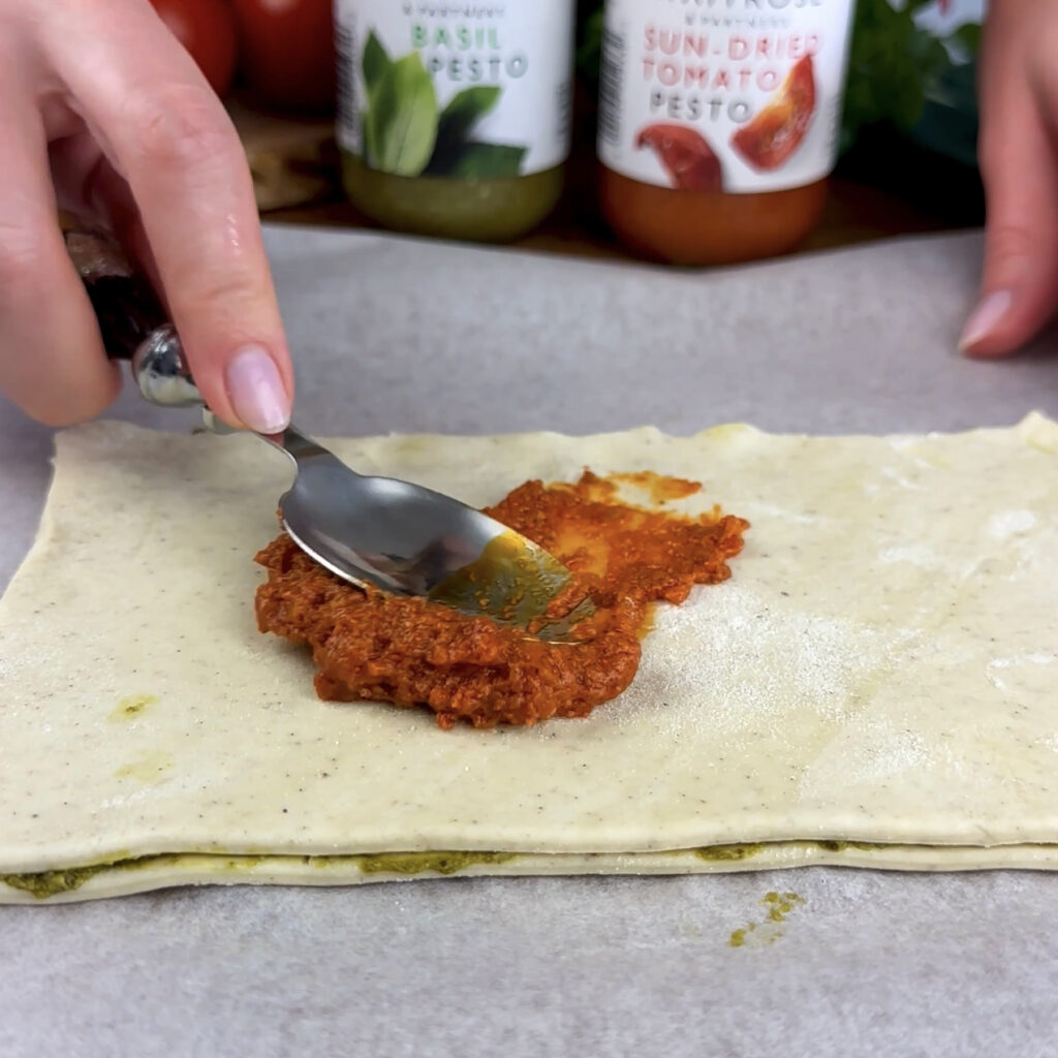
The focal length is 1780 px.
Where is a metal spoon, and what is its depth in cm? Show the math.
Position in the image: (340, 494)
Edge pixels: (69, 249), (568, 638)
Apparent size = sqrt((568 - 69)^2 + (638 - 249)^2) = 633 px
Actual size: about 12.0 cm
Depth = focal length * actual size / apparent size = 1780 * 12.0 / 633 = 33.7 cm
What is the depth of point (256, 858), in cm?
29.6
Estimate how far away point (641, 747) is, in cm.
30.8
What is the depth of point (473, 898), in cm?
29.8
